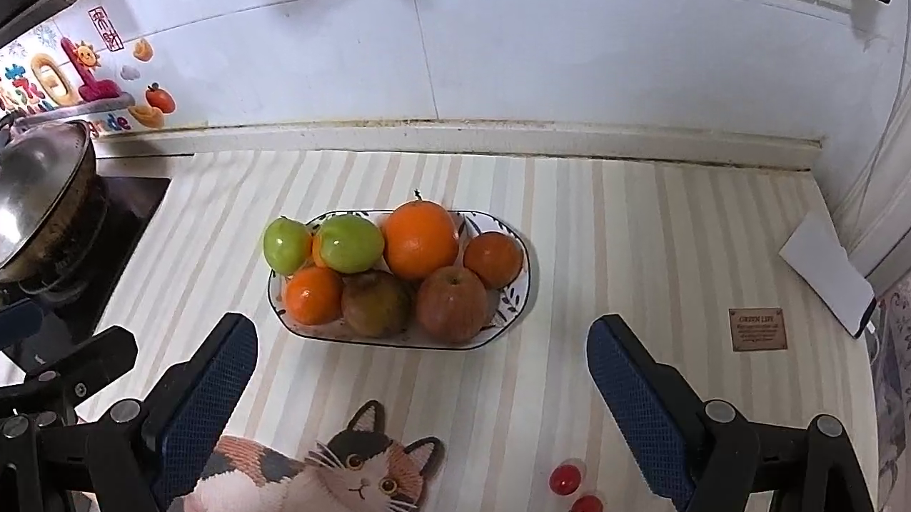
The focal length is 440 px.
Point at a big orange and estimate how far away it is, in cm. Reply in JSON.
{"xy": [421, 238], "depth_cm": 40.3}
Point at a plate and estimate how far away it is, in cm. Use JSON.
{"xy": [508, 303], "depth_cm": 40.8}
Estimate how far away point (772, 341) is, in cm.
33.1
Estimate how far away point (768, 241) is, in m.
0.403
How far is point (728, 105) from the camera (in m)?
0.430
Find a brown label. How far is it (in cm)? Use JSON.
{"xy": [758, 328], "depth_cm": 34.5}
